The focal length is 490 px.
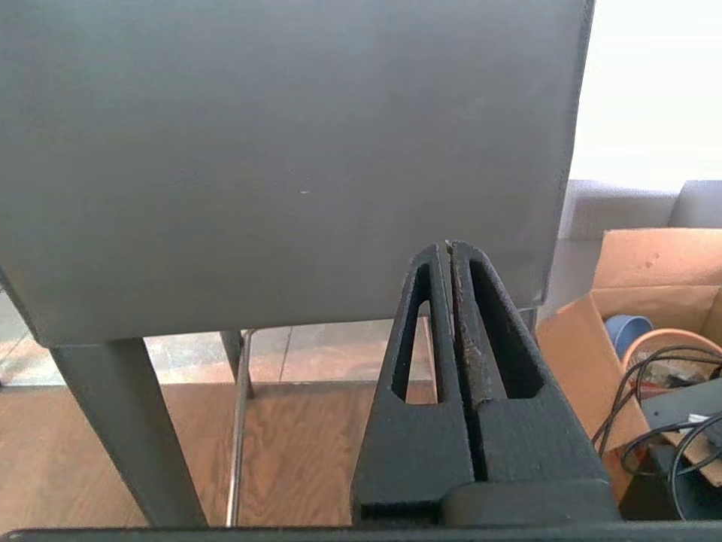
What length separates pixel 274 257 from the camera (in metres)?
0.326

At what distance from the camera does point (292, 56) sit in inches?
9.97

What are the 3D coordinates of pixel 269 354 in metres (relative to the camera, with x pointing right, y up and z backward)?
(-0.194, -0.182, -1.082)

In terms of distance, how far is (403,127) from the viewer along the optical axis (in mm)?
276

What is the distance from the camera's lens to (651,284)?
82.3 cm

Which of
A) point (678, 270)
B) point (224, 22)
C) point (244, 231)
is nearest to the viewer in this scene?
point (224, 22)

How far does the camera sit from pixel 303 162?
28.8 cm

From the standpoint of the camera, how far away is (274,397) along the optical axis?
0.985 m

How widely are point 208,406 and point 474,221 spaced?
2.676ft

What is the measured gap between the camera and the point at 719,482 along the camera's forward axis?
0.471 m

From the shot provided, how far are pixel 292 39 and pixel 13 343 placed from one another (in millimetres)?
1204

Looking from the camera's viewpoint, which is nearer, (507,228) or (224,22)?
(224,22)

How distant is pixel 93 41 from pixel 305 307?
19.6 centimetres

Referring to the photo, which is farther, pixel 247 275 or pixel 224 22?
pixel 247 275

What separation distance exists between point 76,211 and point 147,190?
0.151 feet

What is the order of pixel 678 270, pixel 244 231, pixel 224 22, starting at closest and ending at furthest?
pixel 224 22
pixel 244 231
pixel 678 270

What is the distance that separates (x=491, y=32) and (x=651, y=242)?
689 millimetres

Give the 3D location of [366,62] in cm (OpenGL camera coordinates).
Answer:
(0.4, 10.9, -25.5)

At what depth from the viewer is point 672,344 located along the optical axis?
77.8 cm

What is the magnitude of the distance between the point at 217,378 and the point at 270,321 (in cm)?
73.9

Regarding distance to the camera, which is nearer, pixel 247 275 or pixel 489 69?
pixel 489 69

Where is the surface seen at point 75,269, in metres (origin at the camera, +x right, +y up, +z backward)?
(-0.182, 0.001, -0.329)

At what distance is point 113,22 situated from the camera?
245mm
